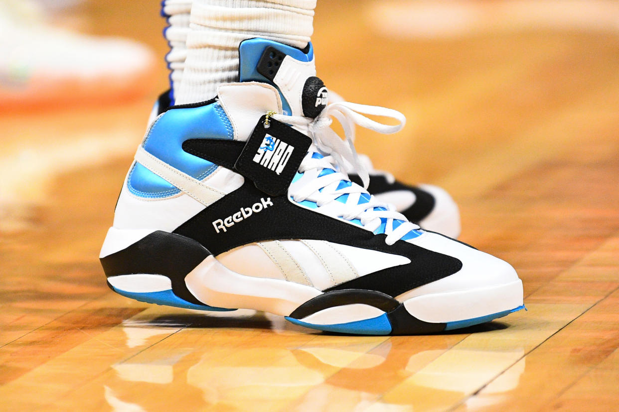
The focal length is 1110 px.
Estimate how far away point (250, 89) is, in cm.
84.3
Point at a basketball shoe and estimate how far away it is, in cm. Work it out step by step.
Pixel: (286, 217)
Edges: (137, 155), (521, 307)
Apparent size = sqrt((521 - 137)^2 + (307 - 155)^2) = 413 px
Real size ≈ 31.8 cm
Depth = focal length * real size / apparent size = 1110 * 31.8 / 413 = 85.5 cm
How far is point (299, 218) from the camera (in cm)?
85.3
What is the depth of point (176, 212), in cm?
86.0
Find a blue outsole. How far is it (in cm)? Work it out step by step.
Pixel: (347, 327)
Edges: (111, 286), (523, 308)
Apparent size = sqrt((523 - 111)^2 + (308 - 286)^2) = 413 px
Real size ≈ 31.2 cm
Depth = focal length * real size / apparent size = 1110 * 31.2 / 413 = 83.9 cm
